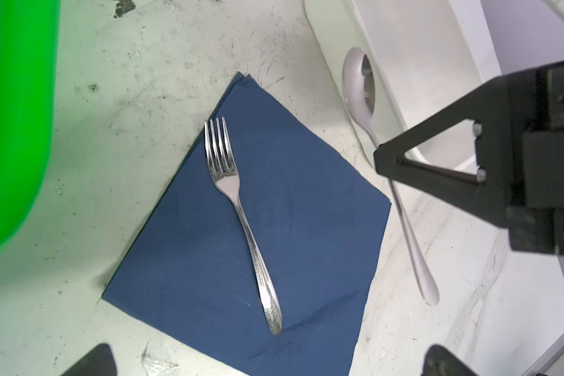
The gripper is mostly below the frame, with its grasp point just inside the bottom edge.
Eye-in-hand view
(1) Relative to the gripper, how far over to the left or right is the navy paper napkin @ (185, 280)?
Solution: Roughly 61 mm left for the navy paper napkin @ (185, 280).
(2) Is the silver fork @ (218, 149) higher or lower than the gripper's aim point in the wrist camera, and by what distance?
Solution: 2 mm up in the tool frame.
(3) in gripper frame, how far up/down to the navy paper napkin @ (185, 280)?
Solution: The gripper's vertical error to the navy paper napkin @ (185, 280), expressed in its own frame, is 66 mm down.
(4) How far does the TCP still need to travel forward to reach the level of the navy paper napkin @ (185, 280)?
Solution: 109 mm along the approach axis.
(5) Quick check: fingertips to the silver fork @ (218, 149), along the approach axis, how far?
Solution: I'd say 175 mm.
